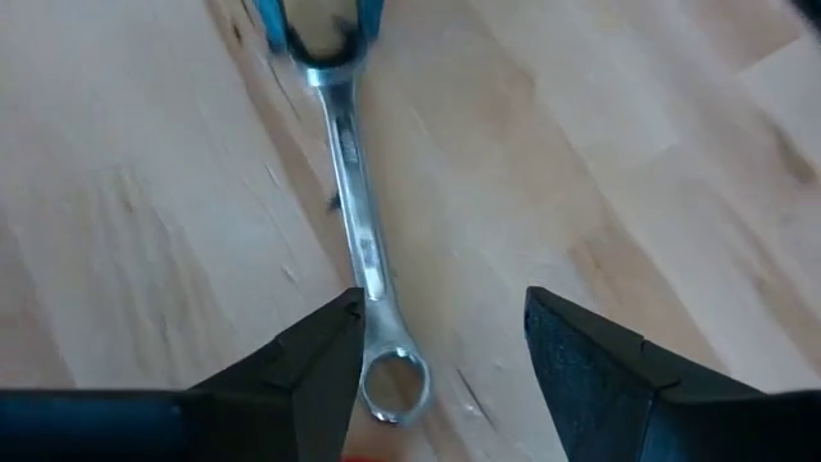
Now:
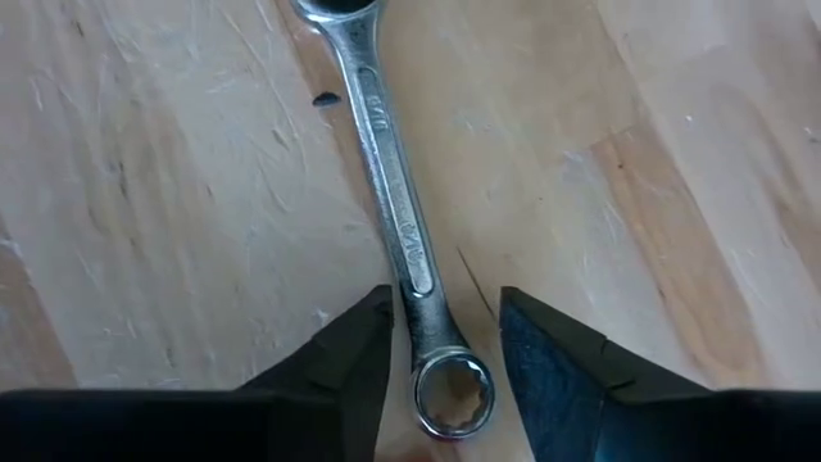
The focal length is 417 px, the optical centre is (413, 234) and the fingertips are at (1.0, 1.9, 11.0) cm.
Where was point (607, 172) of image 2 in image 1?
[584, 275]
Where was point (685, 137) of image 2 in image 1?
[655, 233]
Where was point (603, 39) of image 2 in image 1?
[567, 153]
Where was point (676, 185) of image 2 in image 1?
[654, 280]
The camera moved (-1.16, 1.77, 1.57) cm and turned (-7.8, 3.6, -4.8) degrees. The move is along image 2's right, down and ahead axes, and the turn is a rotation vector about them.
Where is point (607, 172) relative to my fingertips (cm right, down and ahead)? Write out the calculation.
In image 1: (584, 275)
Lens distortion: small
Corrected for the turn = (584, 275) rotated by (7.8, -3.6, 4.8) degrees = (552, 231)
Shift in y = 231 - 172 = 59 px
Pixels from centre = 231 - 234 = -3 px
Depth = (focal length × move down - pixels from centre × move ahead) / shift = (417 × 1.77 - (-3) × 1.57) / 59 = (738.09 - (-4.71)) / 59 = 742.8 / 59 = 12.6 cm
Right of the camera = (x - centre x) × depth / focal length = (607 - 413) × 12.6 / 417 = 5.9 cm
Down from the camera = (y - centre y) × depth / focal length = (172 - 234) × 12.6 / 417 = -1.9 cm
Offset = (right, down, depth) - fingertips = (5.9, -1.9, 12.6) - (1.0, 1.9, 11.0) = (4.9, -3.8, 1.6) cm
Would the fingertips close on that exact spot? no
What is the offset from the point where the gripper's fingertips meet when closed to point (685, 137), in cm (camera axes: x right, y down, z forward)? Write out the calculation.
In image 1: (655, 233)
Lens distortion: small
Corrected for the turn = (655, 233) rotated by (7.8, -3.6, 4.8) degrees = (624, 196)
Shift in x = 624 - 685 = -61 px
Pixels from centre = 624 - 413 = 211 px
Depth = (focal length × move right - pixels from centre × move ahead) / shift = (417 × (-1.16) - 211 × 1.57) / (-61) = (-483.72 - 331.27) / (-61) = -814.99 / (-61) = 13.4 cm
Right of the camera ≈ 8.9 cm
Down from the camera ≈ -3.1 cm
Offset = (right, down, depth) - fingertips = (8.9, -3.1, 13.4) - (1.0, 1.9, 11.0) = (7.9, -5.0, 2.4) cm
Would the fingertips close on that exact spot? no
